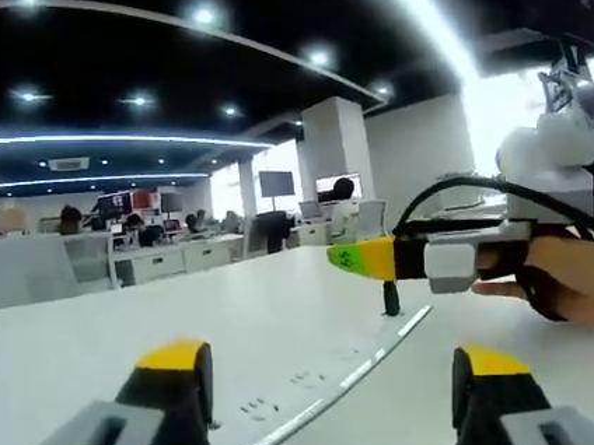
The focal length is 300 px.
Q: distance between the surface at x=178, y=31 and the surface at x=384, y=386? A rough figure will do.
11 feet
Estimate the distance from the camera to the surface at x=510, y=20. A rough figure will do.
7 feet
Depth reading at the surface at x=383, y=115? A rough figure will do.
18 feet
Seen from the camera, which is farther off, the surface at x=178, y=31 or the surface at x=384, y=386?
the surface at x=178, y=31
